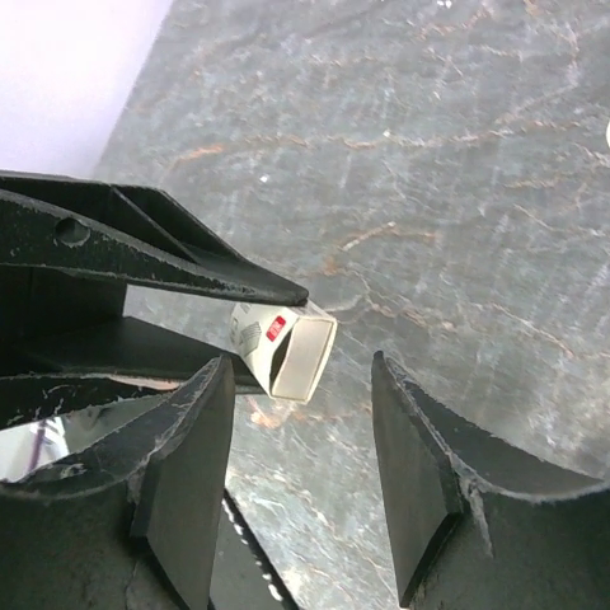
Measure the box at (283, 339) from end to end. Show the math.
Real size ≈ 3.1 cm
Endpoints: (283, 306), (283, 398)
Size in pixels = 398 - 306 = 92 px
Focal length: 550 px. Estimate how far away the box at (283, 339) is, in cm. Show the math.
Depth = focal length · real size / size in pixels = 550 · 3.1 / 92 = 18.5 cm
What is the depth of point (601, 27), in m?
0.217
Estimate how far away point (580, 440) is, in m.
0.179
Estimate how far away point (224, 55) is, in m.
0.477
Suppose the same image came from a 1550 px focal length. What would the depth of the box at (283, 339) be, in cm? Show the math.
Depth = focal length · real size / size in pixels = 1550 · 3.1 / 92 = 52.2 cm
